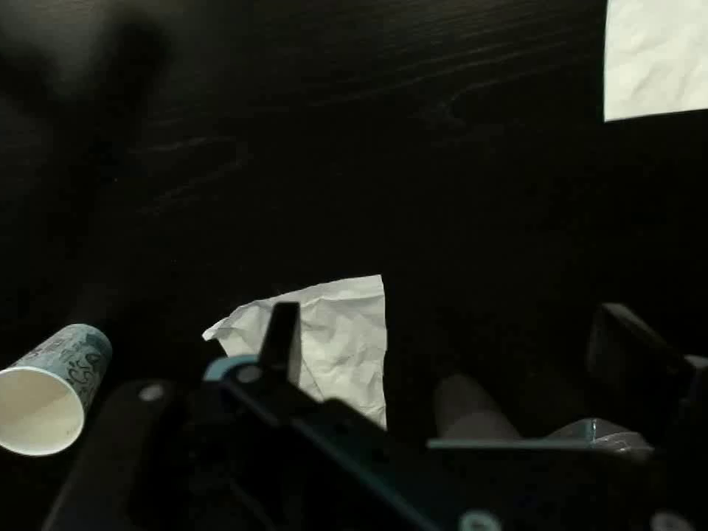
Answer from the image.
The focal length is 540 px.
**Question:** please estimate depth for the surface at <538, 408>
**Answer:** 62.9 cm.

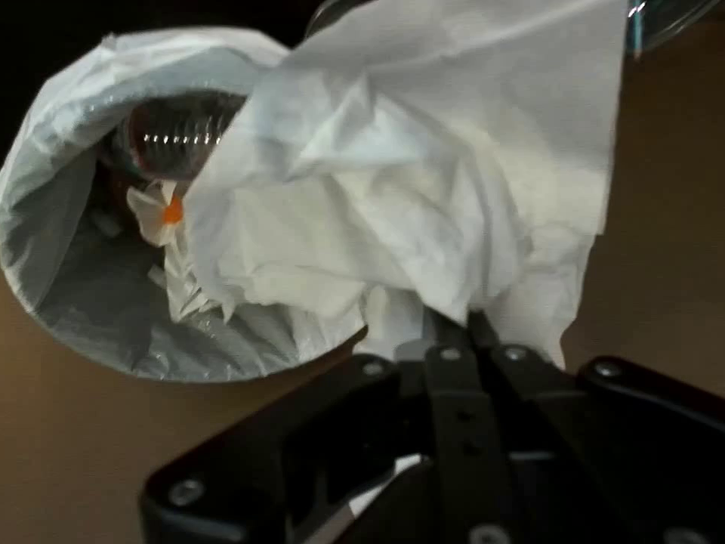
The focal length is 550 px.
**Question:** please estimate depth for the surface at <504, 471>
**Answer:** 8.4 cm.

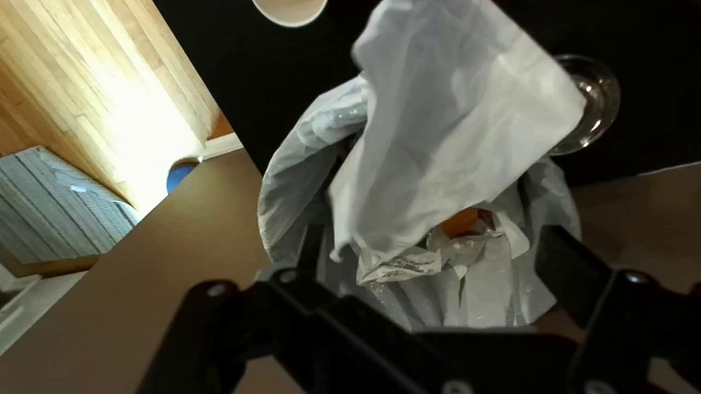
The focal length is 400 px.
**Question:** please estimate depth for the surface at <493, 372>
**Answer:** 8.3 cm.

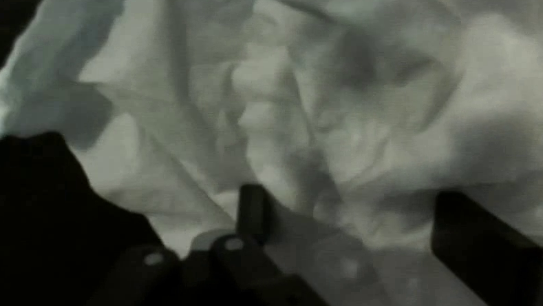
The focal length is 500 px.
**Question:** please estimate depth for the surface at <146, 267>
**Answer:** 11.0 cm.

